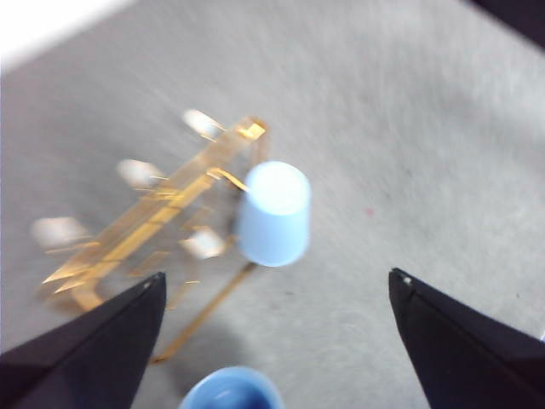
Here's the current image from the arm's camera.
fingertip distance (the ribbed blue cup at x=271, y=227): 0.231 metres
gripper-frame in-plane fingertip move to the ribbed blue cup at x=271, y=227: left 0.007 metres / down 0.076 metres
